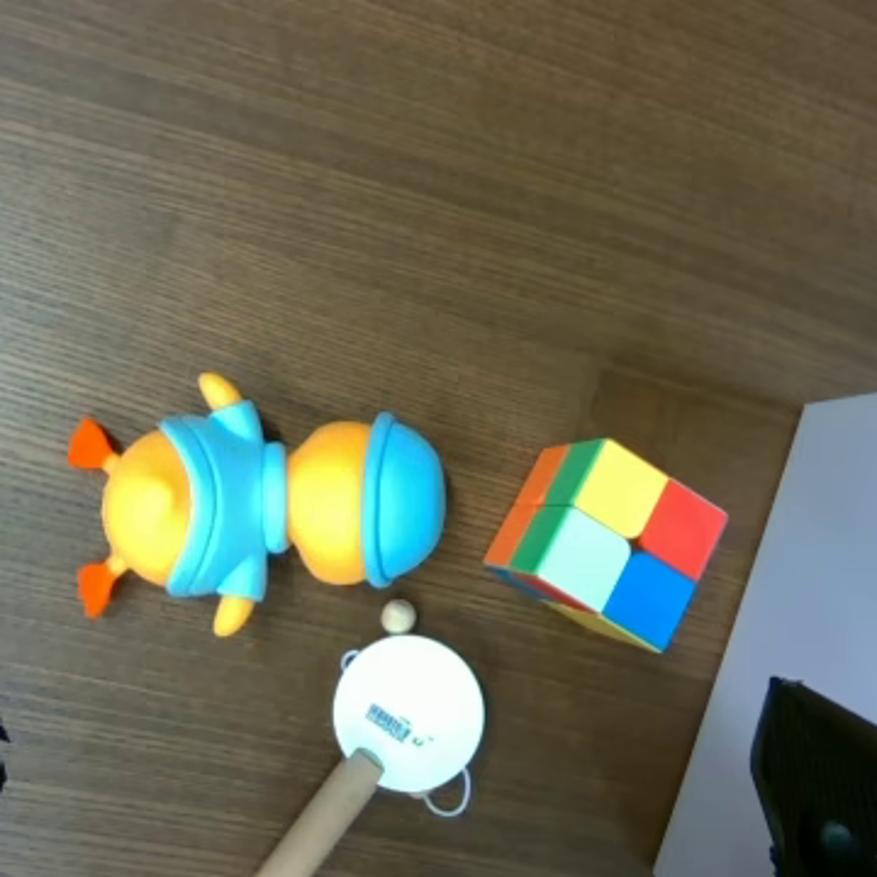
**Reading across the image the way English is read, which one comes later, the colour cube at (607, 542) or the wooden handle?**
the colour cube

**If someone named the wrong side of the colour cube at (607, 542) for the wooden handle from the camera's view, which side would the error say: left or right?**
right

